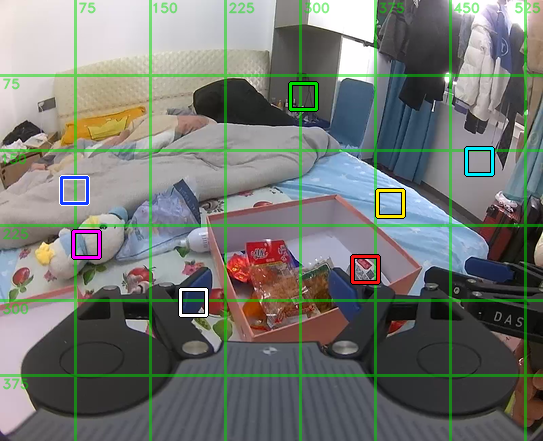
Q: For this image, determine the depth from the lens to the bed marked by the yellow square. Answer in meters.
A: 0.828 meters
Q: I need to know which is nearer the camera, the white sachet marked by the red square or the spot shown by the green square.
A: The white sachet marked by the red square
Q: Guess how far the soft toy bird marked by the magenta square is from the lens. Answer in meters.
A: 0.462 meters
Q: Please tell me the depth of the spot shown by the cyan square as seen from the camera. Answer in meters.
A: 1.619 meters
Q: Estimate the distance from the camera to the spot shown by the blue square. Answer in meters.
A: 0.627 meters
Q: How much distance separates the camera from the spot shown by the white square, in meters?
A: 0.111 meters
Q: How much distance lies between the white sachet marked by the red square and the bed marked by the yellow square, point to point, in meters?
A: 0.438 meters
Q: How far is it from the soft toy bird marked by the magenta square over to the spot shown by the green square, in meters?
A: 2.189 meters
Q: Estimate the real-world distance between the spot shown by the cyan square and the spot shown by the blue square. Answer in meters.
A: 2.665 meters
